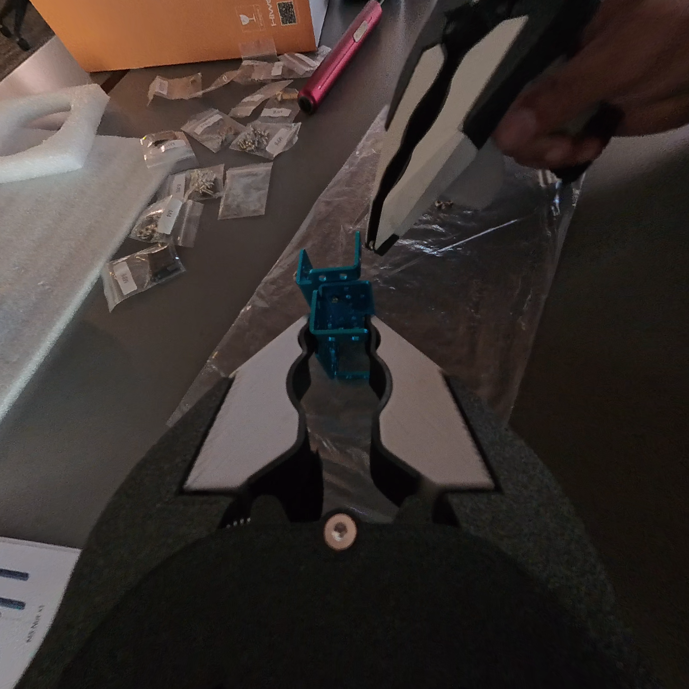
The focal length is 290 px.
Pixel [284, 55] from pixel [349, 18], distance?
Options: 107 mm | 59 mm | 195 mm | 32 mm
107 mm
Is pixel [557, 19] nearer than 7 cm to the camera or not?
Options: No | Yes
No
